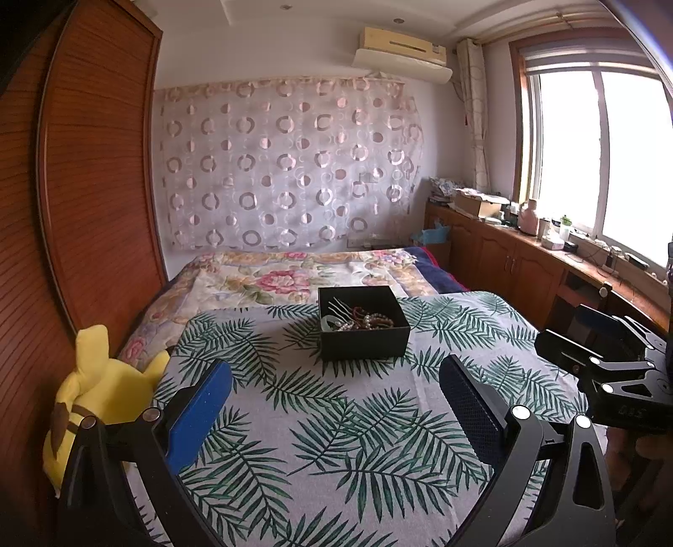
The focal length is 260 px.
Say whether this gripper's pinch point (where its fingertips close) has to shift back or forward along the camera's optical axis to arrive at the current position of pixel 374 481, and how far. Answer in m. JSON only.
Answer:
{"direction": "forward", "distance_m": 0.075}

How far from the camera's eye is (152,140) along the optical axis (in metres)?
1.516

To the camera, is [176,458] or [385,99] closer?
[176,458]

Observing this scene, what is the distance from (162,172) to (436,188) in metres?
2.415

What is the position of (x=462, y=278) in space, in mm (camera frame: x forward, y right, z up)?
(1847, 985, 63)

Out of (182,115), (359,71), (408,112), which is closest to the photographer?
(182,115)

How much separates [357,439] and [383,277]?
3.586ft

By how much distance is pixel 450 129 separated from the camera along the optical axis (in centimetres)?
197.0

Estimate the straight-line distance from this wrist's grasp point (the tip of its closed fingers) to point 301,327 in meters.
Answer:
0.318

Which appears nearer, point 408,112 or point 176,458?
point 176,458

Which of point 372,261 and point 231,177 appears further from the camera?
point 231,177

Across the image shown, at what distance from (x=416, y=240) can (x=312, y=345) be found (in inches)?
71.21

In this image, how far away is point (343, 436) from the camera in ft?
0.842

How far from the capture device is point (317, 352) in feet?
1.268

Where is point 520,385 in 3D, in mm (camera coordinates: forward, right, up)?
(299, 282, -151)

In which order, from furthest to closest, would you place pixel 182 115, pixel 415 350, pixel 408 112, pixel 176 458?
pixel 408 112 > pixel 182 115 > pixel 415 350 > pixel 176 458

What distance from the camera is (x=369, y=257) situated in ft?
5.021

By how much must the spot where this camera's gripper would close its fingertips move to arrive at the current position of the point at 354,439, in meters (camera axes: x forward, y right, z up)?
(0.123, 0.021, -0.137)

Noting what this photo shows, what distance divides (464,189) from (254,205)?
1.706 metres

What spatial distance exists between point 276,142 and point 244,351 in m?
1.922

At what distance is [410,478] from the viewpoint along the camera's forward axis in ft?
0.673

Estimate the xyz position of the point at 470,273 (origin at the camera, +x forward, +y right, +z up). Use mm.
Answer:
(1757, 1005, 95)

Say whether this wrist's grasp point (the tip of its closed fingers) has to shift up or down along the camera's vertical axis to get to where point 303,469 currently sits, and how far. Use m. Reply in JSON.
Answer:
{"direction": "down", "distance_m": 0.155}

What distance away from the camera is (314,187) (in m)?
2.031

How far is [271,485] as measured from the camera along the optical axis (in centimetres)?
19.7

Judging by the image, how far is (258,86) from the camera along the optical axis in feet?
5.077

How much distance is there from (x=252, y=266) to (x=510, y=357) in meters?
1.296
